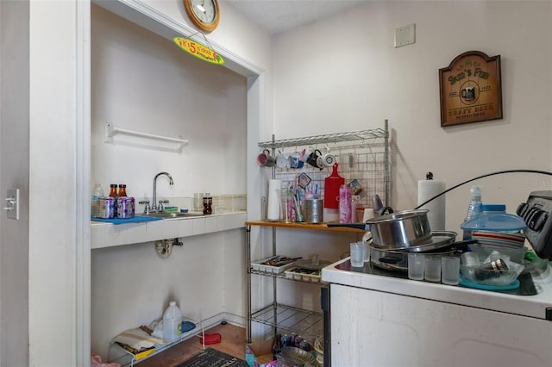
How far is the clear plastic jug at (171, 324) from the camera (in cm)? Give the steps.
Edges: (172, 301), (172, 342)
True size ≈ 27.9 cm
Size in pixels = 342 - 301 = 41 px
Focal length ≈ 290 px
Distance = focal length × true size / size in pixels = 290 × 27.9 / 41 = 197.3 cm
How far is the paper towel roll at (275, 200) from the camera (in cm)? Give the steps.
Edges: (274, 179), (274, 221)
True size ≈ 30.9 cm
Size in pixels = 221 - 179 = 42 px
Distance = focal length × true size / size in pixels = 290 × 30.9 / 42 = 213.4 cm
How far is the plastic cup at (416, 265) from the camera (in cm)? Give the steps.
Edges: (416, 253), (416, 280)
True size ≈ 7.9 cm
Size in pixels = 280 - 253 = 27 px
Distance = focal length × true size / size in pixels = 290 × 7.9 / 27 = 84.9 cm
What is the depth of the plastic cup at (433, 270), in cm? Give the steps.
Edges: (433, 255), (432, 282)
True size ≈ 7.9 cm
Size in pixels = √((433 - 432)² + (282 - 255)²) = 27 px
Distance = focal length × true size / size in pixels = 290 × 7.9 / 27 = 84.9 cm
